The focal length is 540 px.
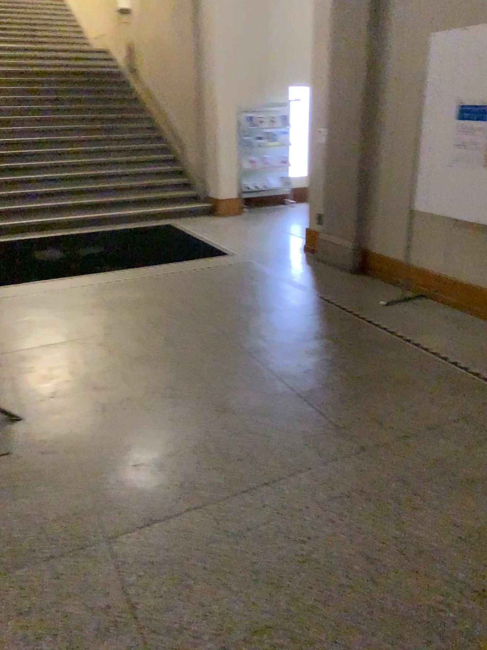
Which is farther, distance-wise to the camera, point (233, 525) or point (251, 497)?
point (251, 497)

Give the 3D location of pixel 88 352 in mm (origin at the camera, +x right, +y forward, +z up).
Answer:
(-1019, 3561, -232)

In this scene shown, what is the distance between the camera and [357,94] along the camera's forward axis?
15.7ft

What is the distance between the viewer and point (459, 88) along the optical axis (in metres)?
3.55

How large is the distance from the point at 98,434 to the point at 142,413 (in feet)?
0.86

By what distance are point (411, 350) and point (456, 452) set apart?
111 cm

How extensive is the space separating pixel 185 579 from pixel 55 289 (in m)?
3.58

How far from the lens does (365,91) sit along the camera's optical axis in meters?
4.75

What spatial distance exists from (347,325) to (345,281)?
1.08m

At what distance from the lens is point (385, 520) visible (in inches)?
81.5

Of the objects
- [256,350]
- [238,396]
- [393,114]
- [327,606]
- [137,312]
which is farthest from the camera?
[393,114]

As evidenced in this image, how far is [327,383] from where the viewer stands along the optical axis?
3109 millimetres

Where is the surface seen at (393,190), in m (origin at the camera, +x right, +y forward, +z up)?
(1.32, 4.71, 1.12)

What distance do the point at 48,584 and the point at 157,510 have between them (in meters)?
0.48

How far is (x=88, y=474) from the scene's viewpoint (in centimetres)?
236

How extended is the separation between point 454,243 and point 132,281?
9.17 feet

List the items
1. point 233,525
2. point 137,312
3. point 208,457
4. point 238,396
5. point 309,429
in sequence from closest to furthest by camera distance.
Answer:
1. point 233,525
2. point 208,457
3. point 309,429
4. point 238,396
5. point 137,312

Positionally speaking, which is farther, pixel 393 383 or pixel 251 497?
pixel 393 383

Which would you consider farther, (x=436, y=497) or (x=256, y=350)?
(x=256, y=350)

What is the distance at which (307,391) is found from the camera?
303 cm

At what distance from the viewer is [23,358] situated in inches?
138

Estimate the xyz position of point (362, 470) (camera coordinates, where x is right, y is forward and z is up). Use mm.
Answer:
(530, 2367, -668)

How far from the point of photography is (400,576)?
1.83 m
